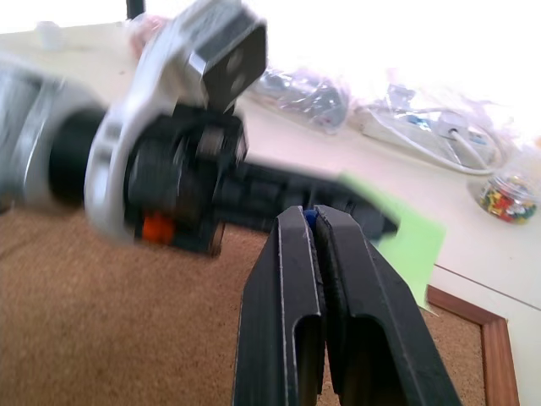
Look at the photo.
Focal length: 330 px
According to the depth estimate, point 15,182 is 120 millimetres from the camera.
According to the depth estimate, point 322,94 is 481 millimetres from the camera.
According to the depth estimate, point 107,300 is 205 millimetres from the camera.
